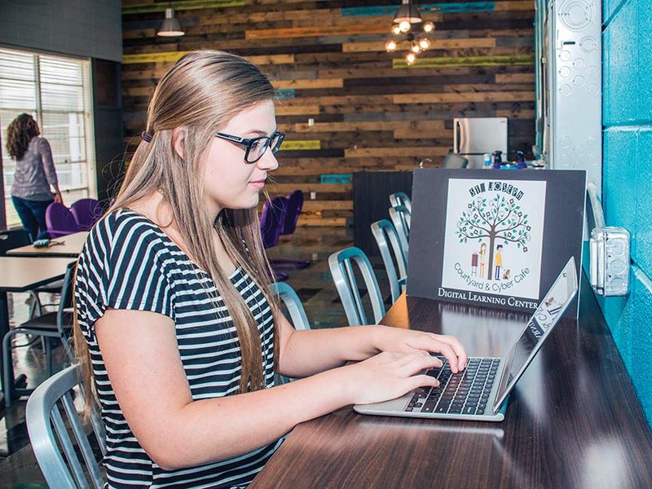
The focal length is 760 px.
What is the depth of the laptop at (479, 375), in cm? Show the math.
Edge pixels: (355, 410), (574, 259)
True size ≈ 46.1 cm
Size in pixels = √((574 - 355)² + (410 - 259)²) = 266 px
Distance = focal length × true size / size in pixels = 760 × 46.1 / 266 = 131.7 cm
